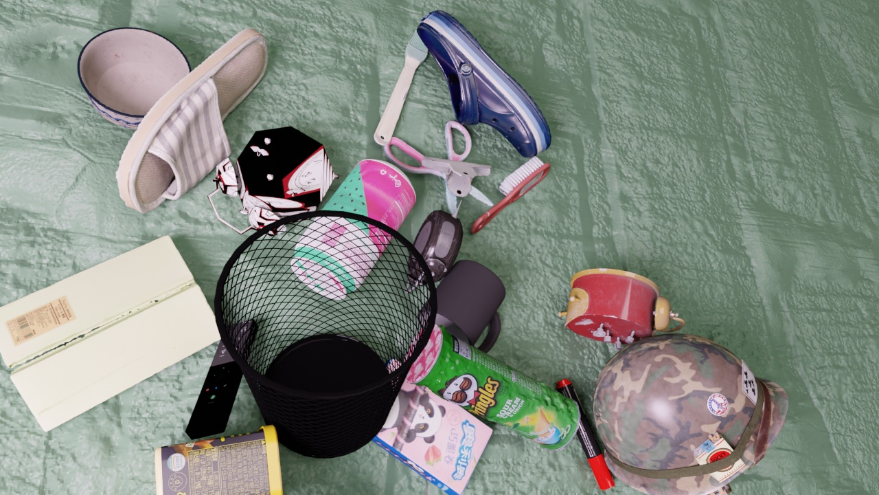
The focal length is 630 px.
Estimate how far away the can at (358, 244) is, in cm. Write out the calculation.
Opposite edges: (393, 165), (309, 289)
Real span parallel to the image plane: about 17.9 cm
Span in the image = sqrt((393 - 309)^2 + (289 - 165)^2) = 150 px
Depth = focal length * real span / span in the image = 630 * 17.9 / 150 = 75.2 cm
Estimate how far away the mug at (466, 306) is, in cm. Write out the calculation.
Opposite edges: (470, 260), (470, 344)
Real span parallel to the image plane: about 10.6 cm
Span in the image = 344 - 260 = 84 px
Depth = focal length * real span / span in the image = 630 * 10.6 / 84 = 79.5 cm
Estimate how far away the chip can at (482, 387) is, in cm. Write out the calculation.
Opposite edges: (421, 352), (573, 437)
Real span parallel to the image plane: about 20.6 cm
Span in the image = sqrt((573 - 421)^2 + (437 - 352)^2) = 174 px
Depth = focal length * real span / span in the image = 630 * 20.6 / 174 = 74.6 cm
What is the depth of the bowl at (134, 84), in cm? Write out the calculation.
Opposite edges: (163, 36), (95, 108)
Real span parallel to the image plane: about 11.4 cm
Span in the image = sqrt((163 - 95)^2 + (108 - 36)^2) = 99 px
Depth = focal length * real span / span in the image = 630 * 11.4 / 99 = 72.5 cm
